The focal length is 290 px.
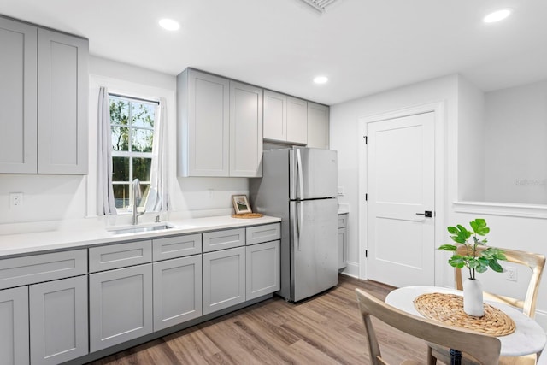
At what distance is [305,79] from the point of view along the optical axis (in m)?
3.21

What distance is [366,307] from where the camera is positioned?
1022 mm

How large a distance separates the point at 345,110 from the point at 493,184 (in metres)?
2.08

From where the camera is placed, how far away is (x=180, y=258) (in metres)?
2.46

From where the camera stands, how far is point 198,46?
2.45 metres

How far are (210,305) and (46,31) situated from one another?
8.45 ft

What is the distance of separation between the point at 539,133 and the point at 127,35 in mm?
4364

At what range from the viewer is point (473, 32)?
2.20 metres

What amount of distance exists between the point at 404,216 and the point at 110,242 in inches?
121

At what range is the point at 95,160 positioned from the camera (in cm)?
262

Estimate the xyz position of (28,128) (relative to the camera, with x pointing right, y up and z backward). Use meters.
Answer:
(-1.78, 0.39, -2.08)

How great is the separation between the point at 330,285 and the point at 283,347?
130cm

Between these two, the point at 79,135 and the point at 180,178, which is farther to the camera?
the point at 180,178

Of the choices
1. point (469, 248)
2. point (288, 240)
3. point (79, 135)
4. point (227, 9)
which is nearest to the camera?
point (469, 248)

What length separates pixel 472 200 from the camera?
3.29 meters

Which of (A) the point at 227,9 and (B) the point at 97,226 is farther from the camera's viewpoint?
(B) the point at 97,226

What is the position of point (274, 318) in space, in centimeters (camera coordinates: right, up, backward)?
(1, -131, -277)

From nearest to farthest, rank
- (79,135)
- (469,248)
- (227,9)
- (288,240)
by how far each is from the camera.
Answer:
(469,248), (227,9), (79,135), (288,240)

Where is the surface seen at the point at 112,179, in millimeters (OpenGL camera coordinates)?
(-1558, 33, -2771)

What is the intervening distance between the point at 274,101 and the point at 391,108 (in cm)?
145

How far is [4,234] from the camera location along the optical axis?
2188 millimetres

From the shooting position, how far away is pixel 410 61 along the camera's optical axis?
2730 mm

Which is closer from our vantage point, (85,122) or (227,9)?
(227,9)
